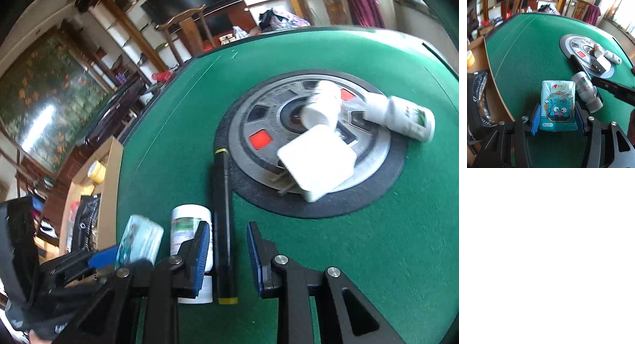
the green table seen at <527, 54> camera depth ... 19.0 cm
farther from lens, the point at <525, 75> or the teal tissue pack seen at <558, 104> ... the point at <525, 75>
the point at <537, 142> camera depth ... 10.5 cm
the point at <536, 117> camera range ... 8.2 cm
